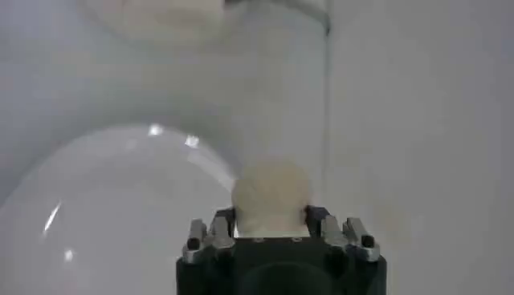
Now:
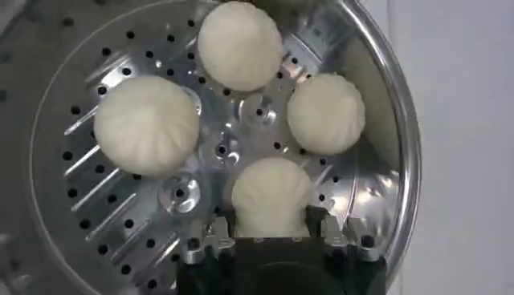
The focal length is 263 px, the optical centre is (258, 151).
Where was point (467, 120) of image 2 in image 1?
out of view
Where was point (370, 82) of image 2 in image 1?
out of view
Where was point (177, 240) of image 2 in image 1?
out of view
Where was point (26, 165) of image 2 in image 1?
out of view
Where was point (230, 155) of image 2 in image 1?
out of view
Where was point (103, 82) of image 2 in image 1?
out of view
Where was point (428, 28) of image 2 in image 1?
out of view
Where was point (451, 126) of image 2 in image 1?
out of view
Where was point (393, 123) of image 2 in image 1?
out of view
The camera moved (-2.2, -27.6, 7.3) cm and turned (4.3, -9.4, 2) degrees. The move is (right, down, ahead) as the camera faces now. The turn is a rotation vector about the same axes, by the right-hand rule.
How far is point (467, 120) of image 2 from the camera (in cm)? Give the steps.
Match in image 1: out of view, so can't triangulate
Estimated depth ≈ 42.6 cm
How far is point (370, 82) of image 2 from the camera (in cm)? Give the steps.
Match in image 1: out of view, so can't triangulate
Estimated depth ≈ 23.4 cm
